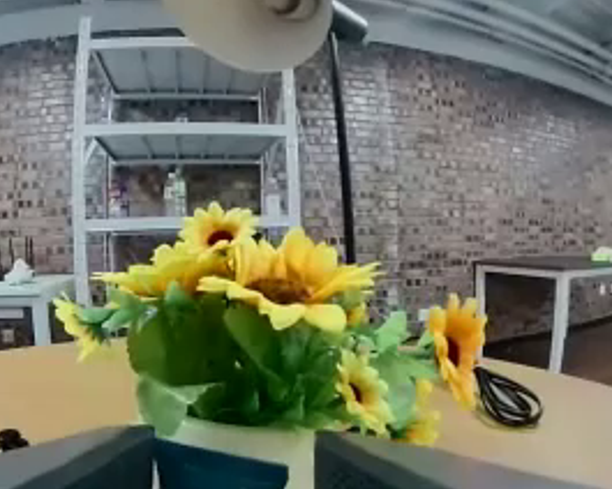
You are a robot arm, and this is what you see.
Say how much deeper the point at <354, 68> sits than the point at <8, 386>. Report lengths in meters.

about 2.11 m

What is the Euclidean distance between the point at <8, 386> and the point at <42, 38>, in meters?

about 2.57 m

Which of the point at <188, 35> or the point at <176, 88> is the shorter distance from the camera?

the point at <188, 35>

